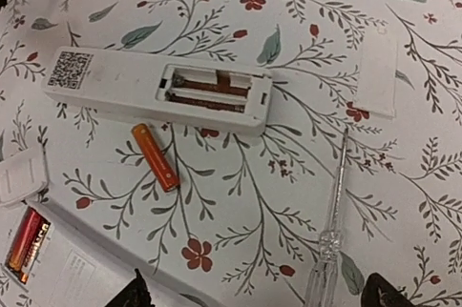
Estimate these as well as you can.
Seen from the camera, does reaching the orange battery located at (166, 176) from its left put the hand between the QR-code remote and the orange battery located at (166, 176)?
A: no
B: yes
B
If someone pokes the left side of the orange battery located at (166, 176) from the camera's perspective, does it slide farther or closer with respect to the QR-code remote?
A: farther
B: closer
A
